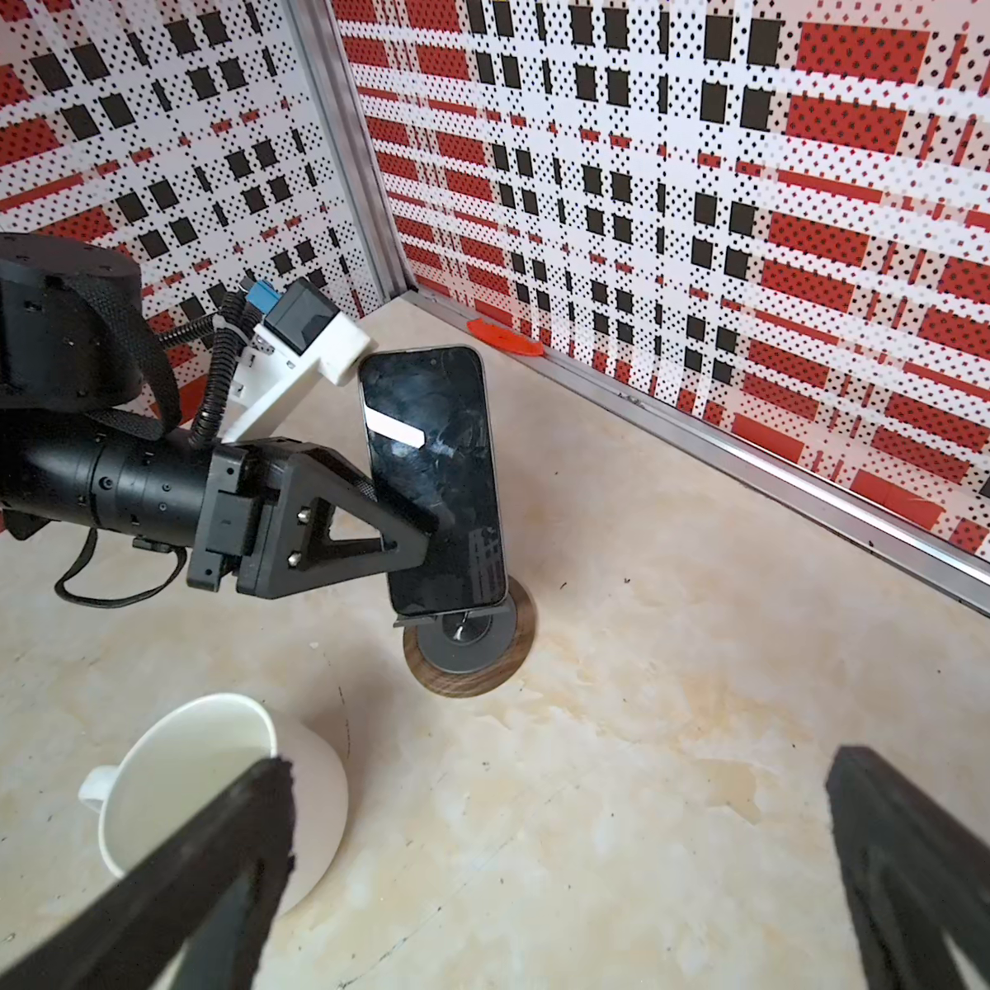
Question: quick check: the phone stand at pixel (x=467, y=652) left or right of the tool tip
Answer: Left, as far as I can tell.

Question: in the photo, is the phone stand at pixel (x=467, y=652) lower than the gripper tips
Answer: No.

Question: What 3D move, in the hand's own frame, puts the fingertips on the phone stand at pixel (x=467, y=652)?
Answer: Go 0.063 m to the left, 0.176 m down and 0.229 m forward.

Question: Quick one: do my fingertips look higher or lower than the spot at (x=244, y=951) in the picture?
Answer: In the picture, the fingertips appear higher than the spot at (x=244, y=951).

